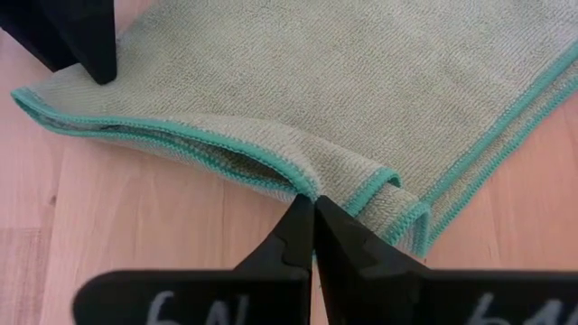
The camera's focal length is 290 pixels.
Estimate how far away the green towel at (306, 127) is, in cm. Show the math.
Actual span ≈ 27.2 cm
Edge pixels: (45, 127), (535, 127)
Span in pixels = 535 − 45 = 490 px
Depth = focal length × actual span / span in pixels = 290 × 27.2 / 490 = 16.1 cm
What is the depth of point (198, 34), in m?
0.171
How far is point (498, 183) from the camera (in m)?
0.163
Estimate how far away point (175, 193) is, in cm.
16.7
